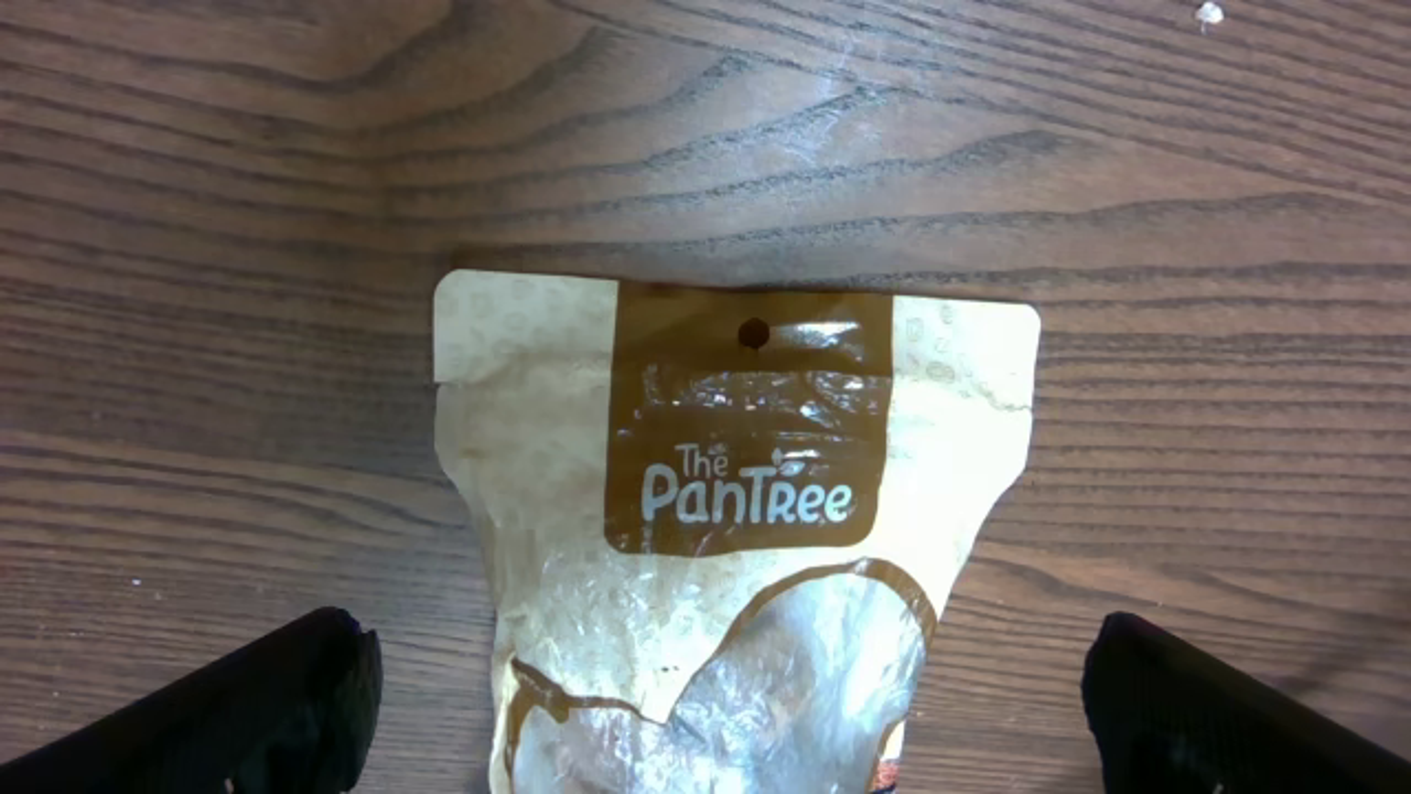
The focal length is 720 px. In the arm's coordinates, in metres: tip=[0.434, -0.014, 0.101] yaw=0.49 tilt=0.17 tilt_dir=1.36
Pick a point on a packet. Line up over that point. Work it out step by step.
Packet: at (733, 455)
Spot straight below the gripper: (668, 431)
Offset right in the picture ~ 0.015 m
Offset up in the picture ~ -0.006 m
Picture right, in the arm's axes = (cos(yaw), sin(yaw)) = (cos(0.49), sin(0.49)) = (0.882, 0.471)
Picture up, in the arm's axes = (-sin(yaw), cos(yaw)) = (-0.471, 0.882)
Move = offset right * picture right + offset up * picture up = 0.015 * (0.882, 0.471) + (-0.006) * (-0.471, 0.882) = (0.016, 0.002) m
New position = tip + move = (0.434, -0.014) + (0.016, 0.002) = (0.450, -0.012) m
Distance to move = sqrt(0.016**2 + 0.002**2) = 0.016 m
Lined up already (within 0.02 m)? 0.016 < 0.02, so yes
